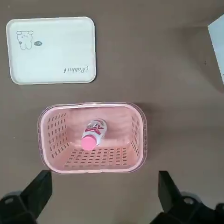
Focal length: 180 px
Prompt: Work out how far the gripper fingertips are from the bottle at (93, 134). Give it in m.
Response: 0.32 m, roughly.

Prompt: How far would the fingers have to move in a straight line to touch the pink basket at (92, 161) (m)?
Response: 0.43 m.

